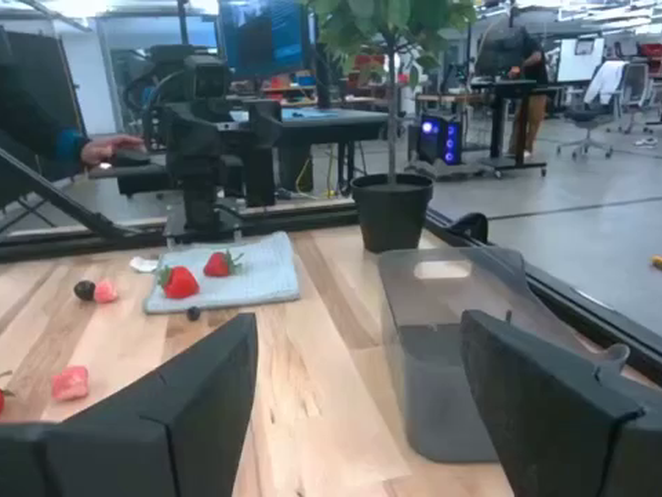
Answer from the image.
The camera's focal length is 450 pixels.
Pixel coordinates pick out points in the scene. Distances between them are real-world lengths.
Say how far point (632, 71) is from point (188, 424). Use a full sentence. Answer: The straight-line distance between point (632, 71) and point (188, 424) is 611.2 centimeters.
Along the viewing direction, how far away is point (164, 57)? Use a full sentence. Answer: Along the camera's viewing axis, point (164, 57) is 57.8 centimeters out.
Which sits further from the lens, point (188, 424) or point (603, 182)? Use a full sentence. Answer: Of point (603, 182) and point (188, 424), the one farther from the camera is point (603, 182).
